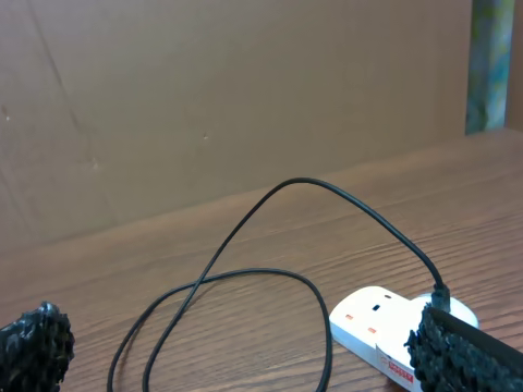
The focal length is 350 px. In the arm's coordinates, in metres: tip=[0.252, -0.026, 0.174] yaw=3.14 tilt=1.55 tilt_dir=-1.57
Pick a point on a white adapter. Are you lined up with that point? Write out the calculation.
White adapter: at (375, 317)
Going straight down, the gripper lands: below the image
Error right in the image: about 0.072 m
Error up in the image: about 0.148 m
Image right, in the arm's axes = (cos(yaw), sin(yaw)) = (cos(3.14), sin(3.14)) = (-1.000, 0.002)
Image up, in the arm's axes = (-sin(yaw), cos(yaw)) = (-0.002, -1.000)
Move = error right * image right + error up * image up = 0.072 * (-1.000, 0.002) + 0.148 * (-0.002, -1.000) = (-0.072, -0.148) m
Target = tip + move = (0.252, -0.026) + (-0.072, -0.148) = (0.180, -0.174) m
Distance to move = sqrt((-0.072)^2 + (-0.148)^2) = 0.165 m
Lined up (within 0.02 m)? 0.165 >= 0.02, so no
